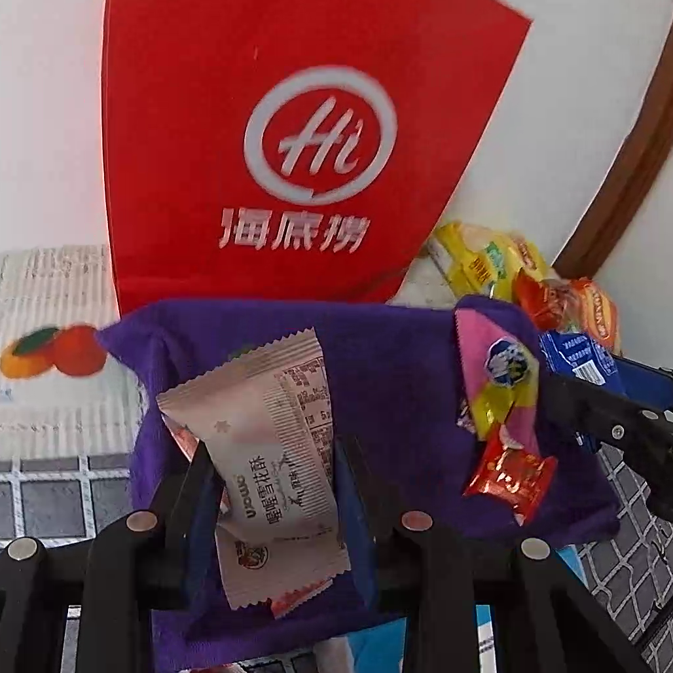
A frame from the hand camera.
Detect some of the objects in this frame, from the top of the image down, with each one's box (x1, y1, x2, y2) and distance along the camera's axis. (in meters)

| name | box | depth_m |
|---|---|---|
| yellow snack bag | [427, 222, 548, 301] | 0.376 |
| orange snack packet | [571, 278, 621, 354] | 0.353 |
| red and white packet | [158, 329, 350, 617] | 0.109 |
| blue snack packet | [540, 331, 627, 451] | 0.132 |
| red candy wrapper | [464, 425, 557, 526] | 0.229 |

